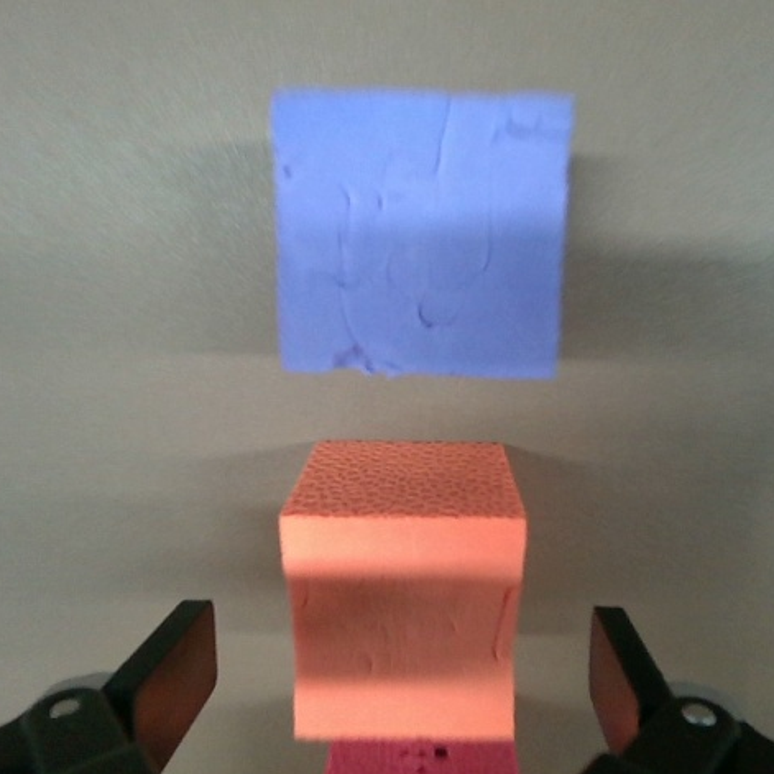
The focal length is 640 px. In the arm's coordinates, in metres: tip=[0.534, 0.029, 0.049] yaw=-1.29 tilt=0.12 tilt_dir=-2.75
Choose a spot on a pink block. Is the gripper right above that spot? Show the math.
Pink block: pixel (396, 763)
Spot straight below the gripper: (403, 642)
Gap right in the image ≈ -0.006 m
Gap up in the image ≈ -0.058 m
Image right, in the arm's axes = (cos(yaw), sin(yaw)) = (cos(-1.29), sin(-1.29)) = (0.277, -0.961)
Image up, in the arm's axes = (-sin(yaw), cos(yaw)) = (0.961, 0.277)
Move = gap right × image right + gap up × image up = -0.006 × (0.277, -0.961) + (-0.058) × (0.961, 0.277) = (-0.057, -0.010) m
Target = tip + move = (0.534, 0.029) + (-0.057, -0.010) = (0.477, 0.019) m
Length of the move = √((-0.057)² + (-0.010)²) = 0.058 m
Lined up (within 0.02 m)? 0.058 ≥ 0.02, so no
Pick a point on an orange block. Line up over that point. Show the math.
Orange block: pixel (403, 534)
Spot straight below the gripper: (403, 642)
Gap right in the image ≈ 0.001 m
Gap up in the image ≈ 0.033 m
Image right, in the arm's axes = (cos(yaw), sin(yaw)) = (cos(-1.29), sin(-1.29)) = (0.277, -0.961)
Image up, in the arm's axes = (-sin(yaw), cos(yaw)) = (0.961, 0.277)
Move = gap right × image right + gap up × image up = 0.001 × (0.277, -0.961) + 0.033 × (0.961, 0.277) = (0.032, 0.008) m
Target = tip + move = (0.534, 0.029) + (0.032, 0.008) = (0.566, 0.037) m
Length of the move = √(0.032² + 0.008²) = 0.033 m
Already lined up (within 0.02 m)? 0.033 ≥ 0.02, so no
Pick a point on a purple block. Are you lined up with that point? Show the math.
Purple block: pixel (423, 201)
Spot straight below the gripper: (403, 642)
Gap right in the image ≈ 0.008 m
Gap up in the image ≈ 0.108 m
Image right, in the arm's axes = (cos(yaw), sin(yaw)) = (cos(-1.29), sin(-1.29)) = (0.277, -0.961)
Image up, in the arm's axes = (-sin(yaw), cos(yaw)) = (0.961, 0.277)
Move = gap right × image right + gap up × image up = 0.008 × (0.277, -0.961) + 0.108 × (0.961, 0.277) = (0.106, 0.022) m
Target = tip + move = (0.534, 0.029) + (0.106, 0.022) = (0.640, 0.051) m
Length of the move = √(0.106² + 0.022²) = 0.108 m
Lined up (within 0.02 m)? 0.108 ≥ 0.02, so no
